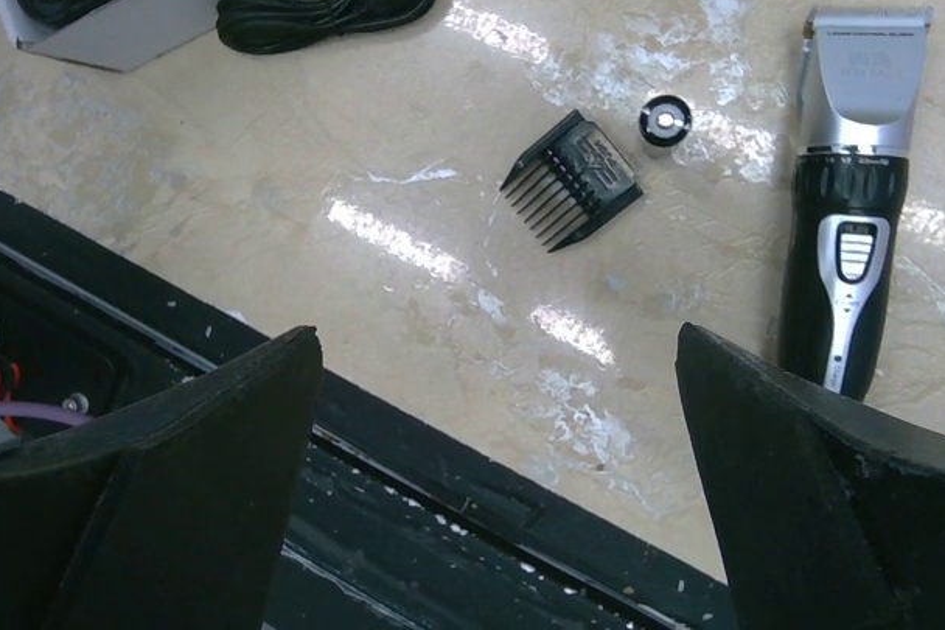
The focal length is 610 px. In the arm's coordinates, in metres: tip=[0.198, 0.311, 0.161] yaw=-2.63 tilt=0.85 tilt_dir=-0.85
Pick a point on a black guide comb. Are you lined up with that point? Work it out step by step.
Black guide comb: pixel (572, 182)
Spot straight below the gripper: (572, 288)
Error right in the picture ≈ 0.001 m
Error up in the picture ≈ 0.050 m
Picture right, in the arm's axes = (cos(yaw), sin(yaw)) = (cos(-2.63), sin(-2.63)) = (-0.872, -0.490)
Picture up, in the arm's axes = (-sin(yaw), cos(yaw)) = (0.490, -0.872)
Move = error right * picture right + error up * picture up = 0.001 * (-0.872, -0.490) + 0.050 * (0.490, -0.872) = (0.024, -0.044) m
Goal = tip + move = (0.198, 0.311) + (0.024, -0.044) = (0.222, 0.267) m
Length of the move = sqrt(0.024^2 + (-0.044)^2) = 0.050 m
Lined up (within 0.02 m)? 0.050 >= 0.02, so no
